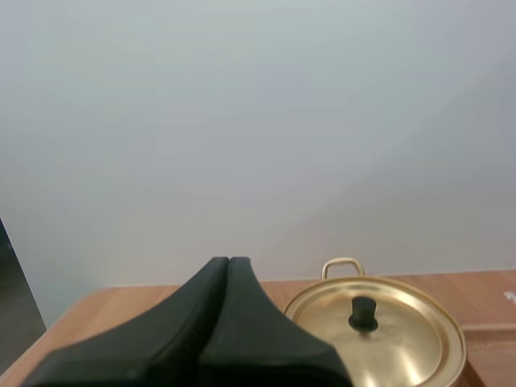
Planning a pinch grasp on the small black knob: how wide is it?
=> approx. 2.1cm
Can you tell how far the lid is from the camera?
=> approx. 28.5cm
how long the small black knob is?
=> approx. 3.3cm
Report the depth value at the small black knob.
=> approx. 29.3cm
